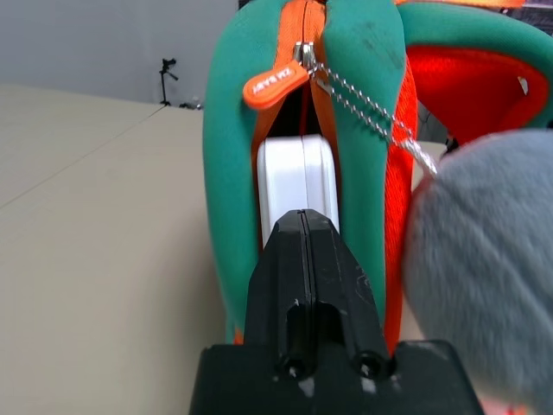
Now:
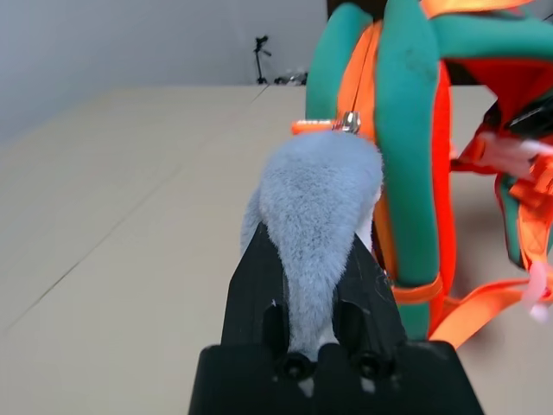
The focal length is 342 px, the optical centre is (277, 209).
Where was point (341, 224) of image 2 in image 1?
moved
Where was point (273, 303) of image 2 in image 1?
on the gripper
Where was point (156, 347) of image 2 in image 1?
out of view
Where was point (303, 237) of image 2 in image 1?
moved
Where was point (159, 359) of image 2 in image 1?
out of view
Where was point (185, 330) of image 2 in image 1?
out of view
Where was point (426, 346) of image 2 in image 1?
on the gripper
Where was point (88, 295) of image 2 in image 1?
out of view
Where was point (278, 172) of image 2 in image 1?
moved
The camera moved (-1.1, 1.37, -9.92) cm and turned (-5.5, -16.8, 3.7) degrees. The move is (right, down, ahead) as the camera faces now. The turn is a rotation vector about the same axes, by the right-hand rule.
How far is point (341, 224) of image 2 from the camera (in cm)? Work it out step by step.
In image 1: it moved, so can't triangulate
Depth by eye ≈ 9.8 cm
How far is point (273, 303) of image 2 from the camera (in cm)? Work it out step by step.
In image 1: it moves with the camera, so can't triangulate
Depth by eye ≈ 8.1 cm
